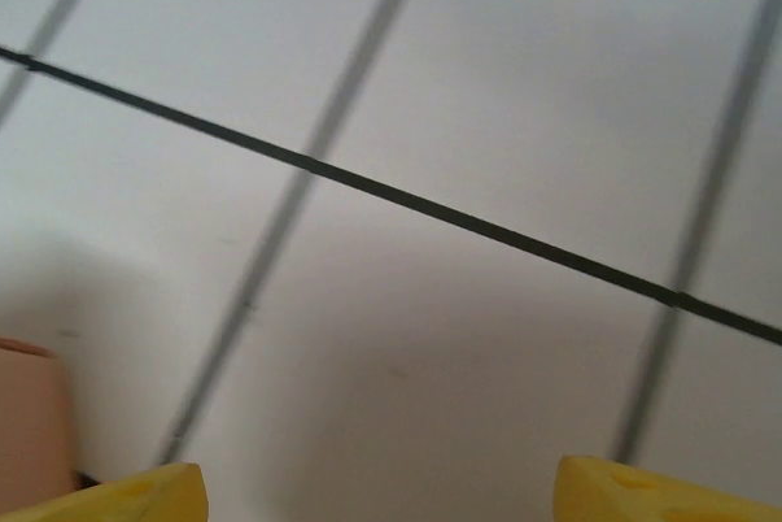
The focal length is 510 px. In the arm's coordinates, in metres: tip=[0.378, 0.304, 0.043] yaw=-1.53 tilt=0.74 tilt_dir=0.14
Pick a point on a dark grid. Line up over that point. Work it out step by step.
Dark grid: pixel (734, 121)
Where the gripper would land: (389, 477)
Gap right in the picture ≈ 0.094 m
Gap up in the picture ≈ 0.087 m
Picture right, in the arm's axes = (cos(yaw), sin(yaw)) = (cos(-1.53), sin(-1.53)) = (0.041, -0.999)
Picture up, in the arm's axes = (-sin(yaw), cos(yaw)) = (0.999, 0.041)
Move = gap right × picture right + gap up × picture up = 0.094 × (0.041, -0.999) + 0.087 × (0.999, 0.041) = (0.091, -0.090) m
Goal = tip + move = (0.378, 0.304) + (0.091, -0.090) = (0.469, 0.214) m
Length of the move = √(0.091² + (-0.090)²) = 0.128 m
Already lined up (within 0.02 m)? 0.128 ≥ 0.02, so no
